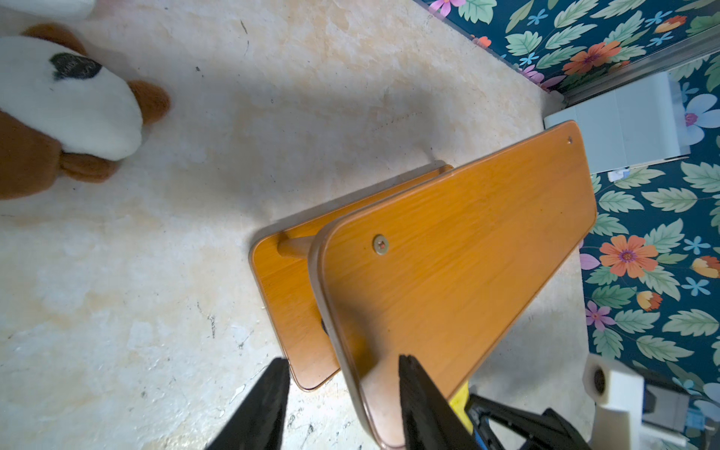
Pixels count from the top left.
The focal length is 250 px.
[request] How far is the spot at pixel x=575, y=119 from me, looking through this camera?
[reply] ~50 centimeters
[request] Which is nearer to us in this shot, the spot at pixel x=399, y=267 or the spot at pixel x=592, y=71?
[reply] the spot at pixel x=399, y=267
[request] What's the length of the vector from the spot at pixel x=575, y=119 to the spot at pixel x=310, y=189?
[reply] ~58 centimeters
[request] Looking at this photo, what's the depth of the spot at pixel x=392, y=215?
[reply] ~11 centimeters
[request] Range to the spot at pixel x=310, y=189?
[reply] ~25 centimeters
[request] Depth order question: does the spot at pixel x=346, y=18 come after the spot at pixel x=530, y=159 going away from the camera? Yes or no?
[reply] yes
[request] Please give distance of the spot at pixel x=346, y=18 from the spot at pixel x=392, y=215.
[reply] ~30 centimeters
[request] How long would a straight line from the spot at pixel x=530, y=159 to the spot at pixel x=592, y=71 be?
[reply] ~64 centimeters
